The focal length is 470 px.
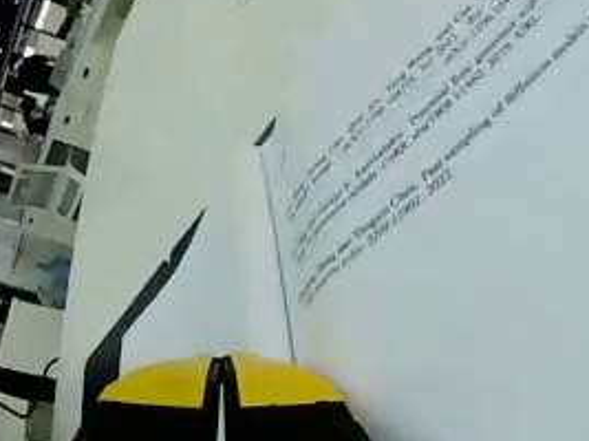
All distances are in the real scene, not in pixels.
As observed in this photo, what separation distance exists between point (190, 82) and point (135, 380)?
9.91 inches

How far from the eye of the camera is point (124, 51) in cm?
68.4

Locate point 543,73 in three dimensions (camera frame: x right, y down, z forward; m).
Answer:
(0.049, -0.026, 0.077)

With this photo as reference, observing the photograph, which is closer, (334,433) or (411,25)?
(334,433)

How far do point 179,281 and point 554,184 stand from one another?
17.7cm

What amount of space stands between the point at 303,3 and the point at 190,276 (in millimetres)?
132

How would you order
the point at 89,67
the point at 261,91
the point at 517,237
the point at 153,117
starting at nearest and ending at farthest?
the point at 517,237 → the point at 261,91 → the point at 153,117 → the point at 89,67

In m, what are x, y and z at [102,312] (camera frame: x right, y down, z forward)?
(-0.152, 0.078, 0.352)

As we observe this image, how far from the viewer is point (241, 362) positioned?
0.11 metres

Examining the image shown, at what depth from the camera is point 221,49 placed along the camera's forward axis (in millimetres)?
270

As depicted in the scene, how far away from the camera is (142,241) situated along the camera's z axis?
30.2 cm

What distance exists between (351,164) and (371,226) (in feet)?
0.07

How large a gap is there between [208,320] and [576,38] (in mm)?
151

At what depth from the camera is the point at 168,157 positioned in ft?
0.98

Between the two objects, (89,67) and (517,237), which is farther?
(89,67)

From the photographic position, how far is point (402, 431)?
8.5 cm

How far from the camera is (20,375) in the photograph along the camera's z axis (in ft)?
1.67

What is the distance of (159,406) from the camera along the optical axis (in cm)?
8.3

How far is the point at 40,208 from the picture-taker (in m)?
2.91

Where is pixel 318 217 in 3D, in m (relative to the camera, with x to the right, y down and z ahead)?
(0.007, -0.001, 0.127)

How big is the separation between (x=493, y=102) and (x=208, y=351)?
0.421 ft

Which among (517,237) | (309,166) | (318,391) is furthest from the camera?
(309,166)

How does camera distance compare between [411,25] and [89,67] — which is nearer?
[411,25]
